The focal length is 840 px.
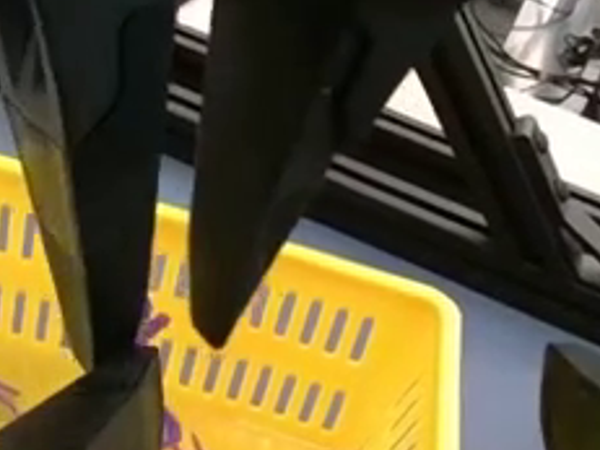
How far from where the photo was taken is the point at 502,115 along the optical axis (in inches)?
11.21

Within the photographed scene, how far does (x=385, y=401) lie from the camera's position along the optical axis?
22.1 centimetres

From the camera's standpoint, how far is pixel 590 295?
0.30 m

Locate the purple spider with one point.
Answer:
(146,329)

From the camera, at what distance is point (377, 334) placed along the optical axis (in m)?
0.22

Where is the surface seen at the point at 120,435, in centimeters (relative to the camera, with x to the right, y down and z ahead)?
(-1.7, 2.0, 8.1)

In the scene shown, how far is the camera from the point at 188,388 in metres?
0.23

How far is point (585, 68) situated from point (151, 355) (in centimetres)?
213.8

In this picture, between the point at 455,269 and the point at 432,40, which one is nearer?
the point at 432,40

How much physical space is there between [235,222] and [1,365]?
134 millimetres

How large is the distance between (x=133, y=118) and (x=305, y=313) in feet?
0.44

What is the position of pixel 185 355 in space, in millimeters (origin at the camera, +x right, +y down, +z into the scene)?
(-31, 36, 230)

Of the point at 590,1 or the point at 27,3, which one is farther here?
the point at 590,1

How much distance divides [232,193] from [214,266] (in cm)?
1.1

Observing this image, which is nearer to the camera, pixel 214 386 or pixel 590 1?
pixel 214 386

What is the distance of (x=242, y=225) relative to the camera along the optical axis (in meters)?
0.12

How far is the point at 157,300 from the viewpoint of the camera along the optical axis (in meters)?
0.22

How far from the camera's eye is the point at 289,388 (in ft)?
0.76
